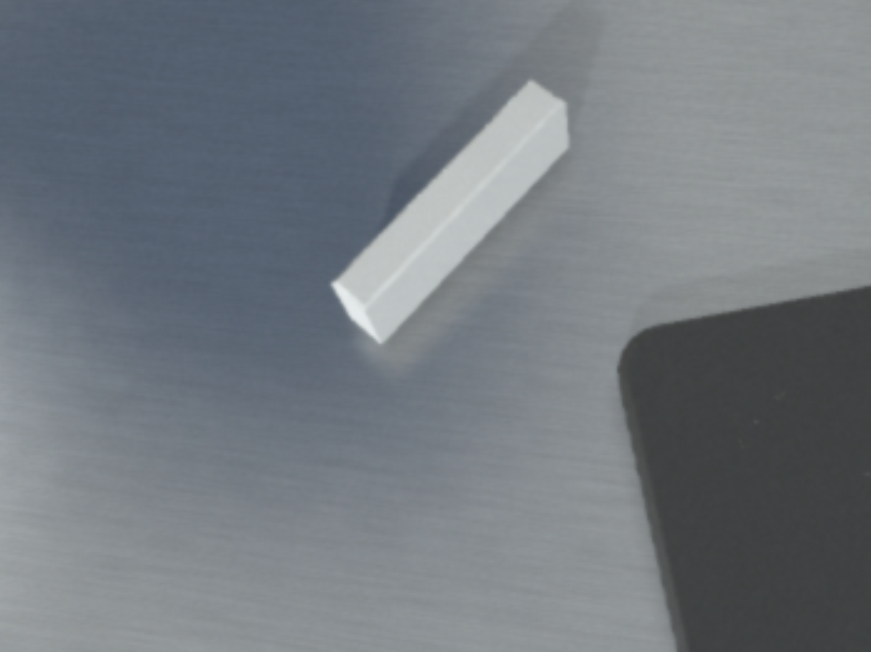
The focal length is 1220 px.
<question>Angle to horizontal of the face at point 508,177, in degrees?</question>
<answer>89</answer>
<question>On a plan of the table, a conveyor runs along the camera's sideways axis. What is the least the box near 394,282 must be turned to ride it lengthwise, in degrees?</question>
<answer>47</answer>
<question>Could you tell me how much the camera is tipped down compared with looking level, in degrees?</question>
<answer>68</answer>
